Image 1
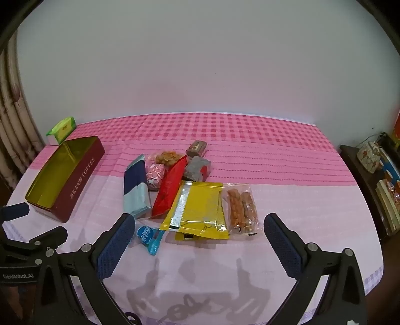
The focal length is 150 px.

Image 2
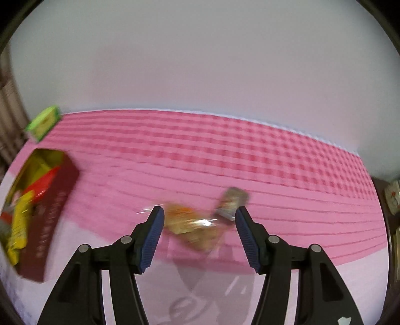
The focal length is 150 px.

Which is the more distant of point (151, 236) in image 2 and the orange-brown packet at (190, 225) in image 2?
the orange-brown packet at (190, 225) in image 2
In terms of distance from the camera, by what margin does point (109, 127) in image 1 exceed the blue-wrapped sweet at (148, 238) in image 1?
27.3cm
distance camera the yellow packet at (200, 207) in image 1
20.1cm
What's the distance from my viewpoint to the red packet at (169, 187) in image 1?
22.6cm
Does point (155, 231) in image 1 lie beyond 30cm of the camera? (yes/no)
no
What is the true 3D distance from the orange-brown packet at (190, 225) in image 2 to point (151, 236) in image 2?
8.0cm
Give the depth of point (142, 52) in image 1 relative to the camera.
35.3cm
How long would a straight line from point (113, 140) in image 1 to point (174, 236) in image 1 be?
34.3cm
